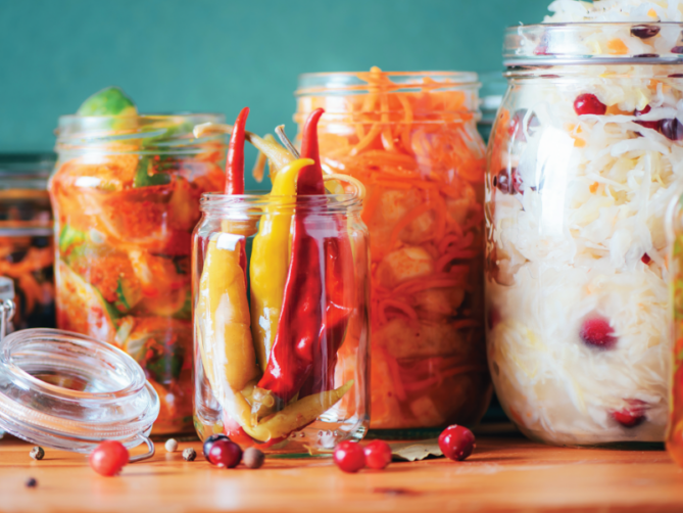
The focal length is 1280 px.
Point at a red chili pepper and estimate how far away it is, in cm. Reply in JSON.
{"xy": [309, 291], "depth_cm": 51.0}
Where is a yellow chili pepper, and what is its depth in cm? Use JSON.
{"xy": [272, 261], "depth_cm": 50.9}
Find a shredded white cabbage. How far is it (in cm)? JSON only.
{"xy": [592, 226], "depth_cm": 50.9}
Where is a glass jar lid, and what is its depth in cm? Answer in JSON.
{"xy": [64, 390], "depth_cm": 52.1}
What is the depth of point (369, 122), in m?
0.56
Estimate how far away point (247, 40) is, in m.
0.68
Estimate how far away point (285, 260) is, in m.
0.51
